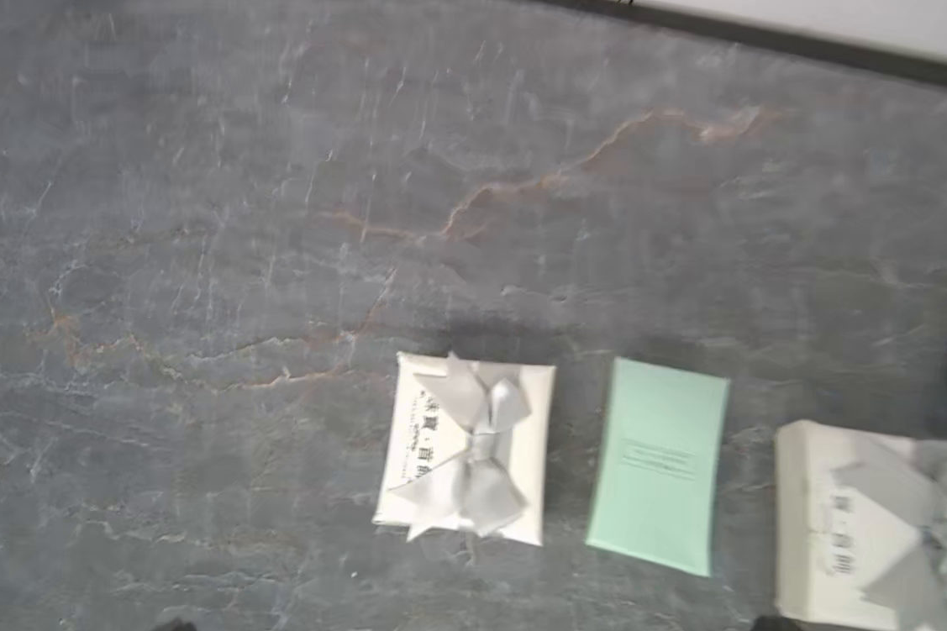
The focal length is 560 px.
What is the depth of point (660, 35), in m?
0.349
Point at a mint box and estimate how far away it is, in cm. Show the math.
Location: (655, 466)
Opposite edges: (600, 457), (716, 475)
Size in pixels = √((716 − 600)² + (475 − 457)²) = 117 px
True size ≈ 4.9 cm
Distance from the camera = focal length × true size / size in pixels = 560 × 4.9 / 117 = 23.5 cm
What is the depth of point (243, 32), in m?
0.393
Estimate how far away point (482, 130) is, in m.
0.344
